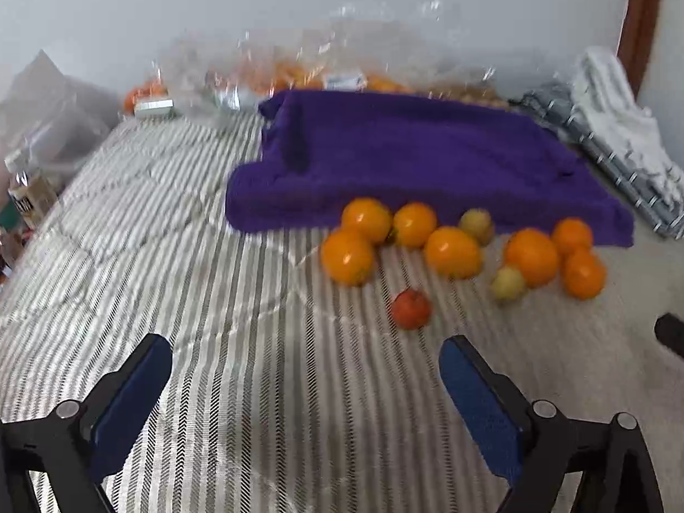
The small red fruit near (410, 309) width? Reply in plain English.
Answer: roughly 2.3 centimeters
Find the distance between the small red fruit near (410, 309) and the camera. Reply in plain English.
Answer: Estimated at 17.9 centimeters.
Give me the depth of the purple towel near (331, 147). Reply in plain English.
Answer: I'd say 33.0 centimeters.
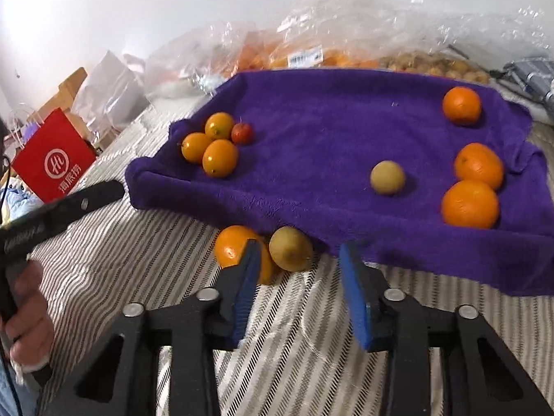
The pale yellow-green fruit near (290, 248) width? Reply in plain English.
Answer: roughly 2.8 centimeters
Find the distance between the purple towel near (324, 125) and the camera. Reply in plain English.
Answer: Estimated at 25.3 centimeters.
Give me the depth of the small yellow fruit near (388, 175). Reply in plain English.
Answer: I'd say 16.6 centimeters.
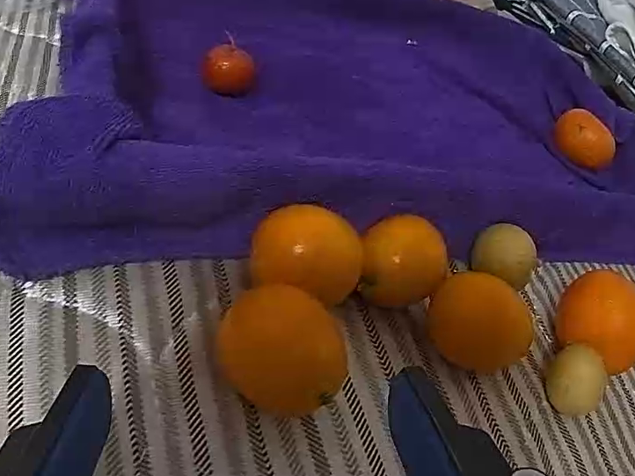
The small orange near (281, 355) width? Reply in plain English.
Answer: roughly 3.5 centimeters
Find the distance between the purple towel near (389, 100) and the camera. Reply in plain English.
Answer: Estimated at 27.3 centimeters.
Give me the depth of the small red fruit near (227, 69). Reply in plain English.
Answer: I'd say 22.7 centimeters.
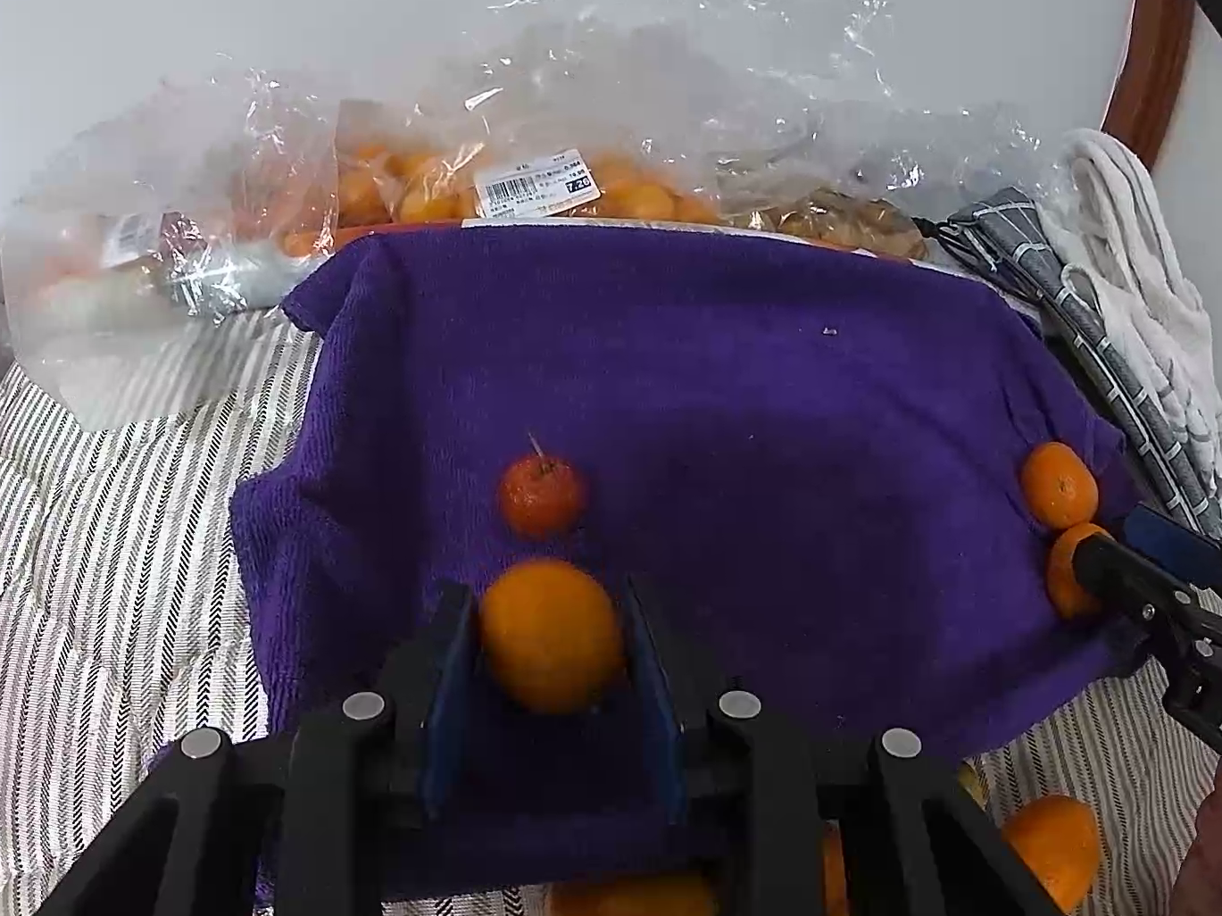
The orange near (551, 637) width? Reply in plain English.
Answer: roughly 2.7 centimeters
Find the distance between the purple towel near (799, 436) and the camera. Reply in plain English.
Answer: Estimated at 18.6 centimeters.
Give me the depth of the orange near (551, 637). Reply in plain English.
Answer: I'd say 10.2 centimeters.
